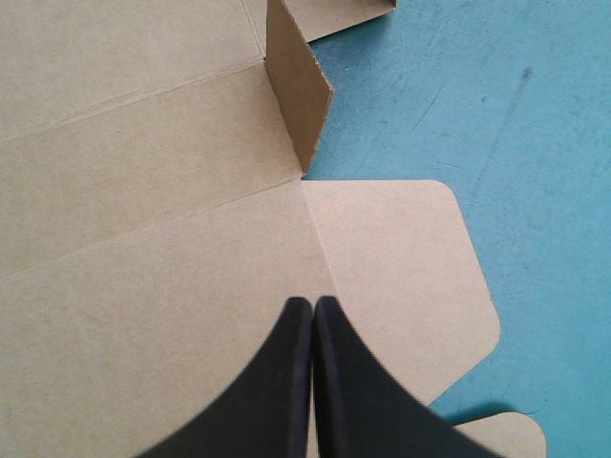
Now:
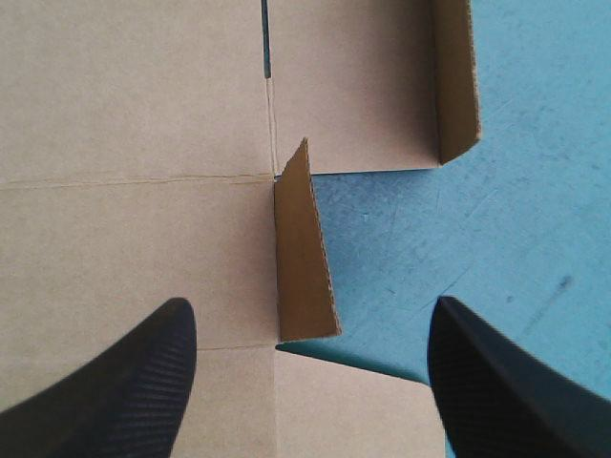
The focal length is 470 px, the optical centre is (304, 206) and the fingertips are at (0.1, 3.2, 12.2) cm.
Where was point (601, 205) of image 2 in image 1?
[537, 4]
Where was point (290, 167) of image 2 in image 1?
[269, 21]
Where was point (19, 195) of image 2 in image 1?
[69, 128]
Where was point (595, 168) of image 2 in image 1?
out of view
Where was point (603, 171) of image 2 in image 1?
out of view
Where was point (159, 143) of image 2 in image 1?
[166, 59]
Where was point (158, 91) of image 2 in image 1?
[154, 20]
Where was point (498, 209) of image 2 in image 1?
[453, 32]
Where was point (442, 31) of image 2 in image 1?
out of view
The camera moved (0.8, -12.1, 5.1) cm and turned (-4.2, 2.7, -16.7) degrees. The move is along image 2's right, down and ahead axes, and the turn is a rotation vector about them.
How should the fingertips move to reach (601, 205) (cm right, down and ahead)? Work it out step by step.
Same point in image 1: (537, 4)
Lens distortion: small
With the camera's turn undone = (537, 4) rotated by (4.2, -2.7, 16.7) degrees = (569, 42)
Disparity in y = 42 - 205 = -163 px
Pixels from centre = 42 - 206 = -164 px
Depth = (focal length · move down - pixels from centre · move ahead) / disparity = (470 · (-12.1) - (-164) · 5.1) / (-163) = (-5687 - (-836.4)) / (-163) = -4850.6 / (-163) = 29.8 cm
Right of the camera ≈ 18.6 cm
Down from the camera ≈ -0.1 cm
Offset = (right, down, depth) - fingertips = (18.6, -0.1, 29.8) - (0.1, 3.2, 12.2) = (18.5, -3.3, 17.6) cm
Is that point where the fingertips would close? no
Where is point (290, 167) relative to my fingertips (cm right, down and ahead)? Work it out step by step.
Same point in image 1: (269, 21)
Lens distortion: small
With the camera's turn undone = (269, 21) rotated by (4.2, -2.7, 16.7) degrees = (307, -26)
Disparity in y = -26 - 167 = -193 px
Pixels from centre = -26 - 206 = -232 px
Depth = (focal length · move down - pixels from centre · move ahead) / disparity = (470 · (-12.1) - (-232) · 5.1) / (-193) = (-5687 - (-1183.2)) / (-193) = -4503.8 / (-193) = 23.3 cm
Right of the camera = (x - centre x) · depth / focal length = (290 - 304) · 23.3 / 470 = -0.7 cm
Down from the camera = (y - centre y) · depth / focal length = (167 - 206) · 23.3 / 470 = -1.9 cm
Offset = (right, down, depth) - fingertips = (-0.7, -1.9, 23.3) - (0.1, 3.2, 12.2) = (-0.8, -5.1, 11.1) cm
Is that point where the fingertips would close? no
